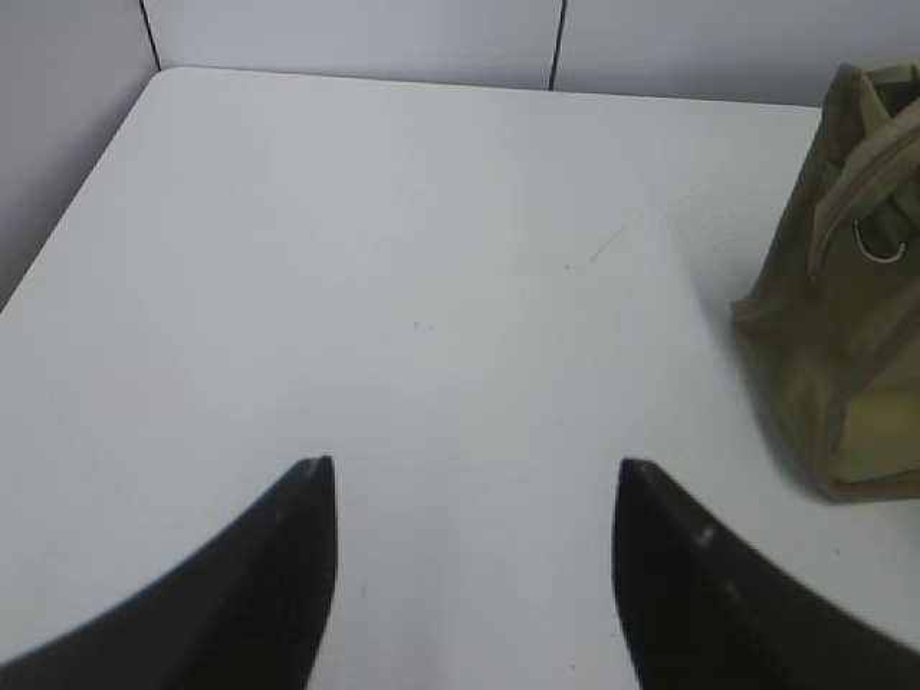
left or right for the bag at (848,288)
Right.
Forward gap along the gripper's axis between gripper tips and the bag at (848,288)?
271 millimetres.
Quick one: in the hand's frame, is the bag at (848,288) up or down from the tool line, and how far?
46 millimetres down.
